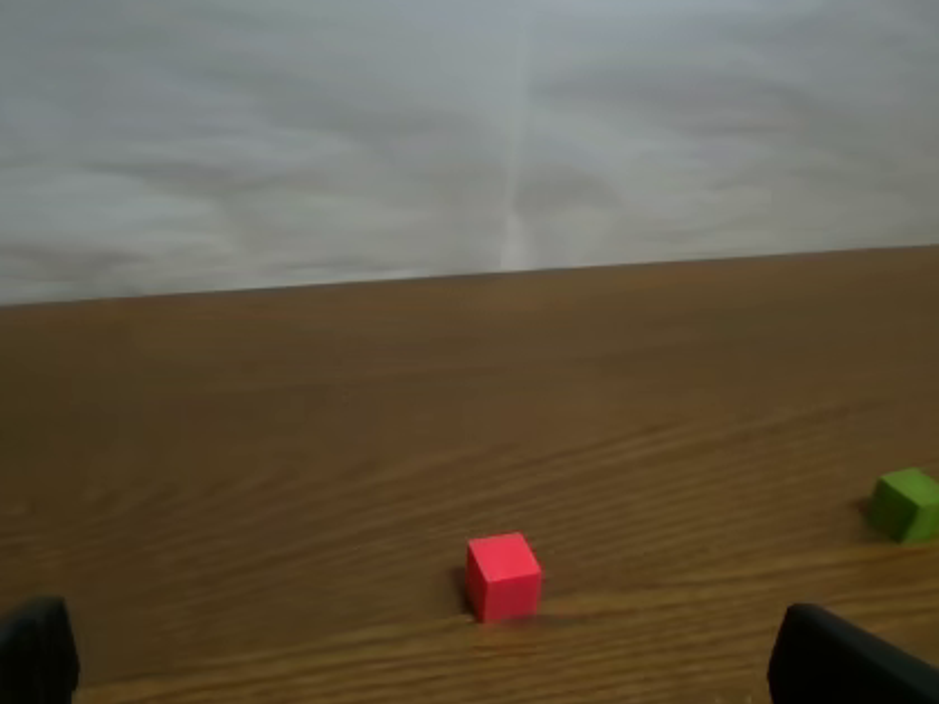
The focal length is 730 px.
**Hit the green cube @ column 913, row 503 sideways toward the nearest side edge of the frame. Which way is that, left or right?**
Right.

**Would tapping the green cube @ column 913, row 503 from the right move it closer to the middle of the image?**
Yes.

